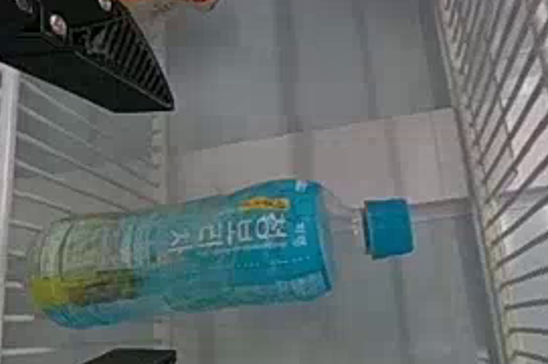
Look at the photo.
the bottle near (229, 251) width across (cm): 6
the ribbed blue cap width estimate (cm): 2
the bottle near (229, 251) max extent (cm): 20
